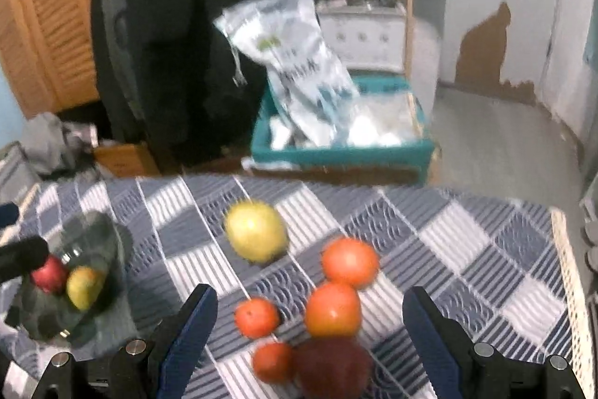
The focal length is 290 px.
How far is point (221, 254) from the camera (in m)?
0.365
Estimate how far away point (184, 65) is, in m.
0.544
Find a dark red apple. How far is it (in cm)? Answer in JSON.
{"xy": [328, 369], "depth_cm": 21.6}
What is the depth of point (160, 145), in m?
0.636
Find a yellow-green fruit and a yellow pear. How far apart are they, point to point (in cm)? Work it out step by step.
Yellow-green fruit: at (83, 287), depth ≈ 28.4 cm
Yellow pear: at (256, 231), depth ≈ 32.1 cm
Offset in the image plane ≈ 24.7 cm
Depth offset = 32.1 − 28.4 = 3.7 cm
Straight-line distance = √(offset in the image plane² + depth offset²) = √(24.7² + 3.7²) = 25.0 cm
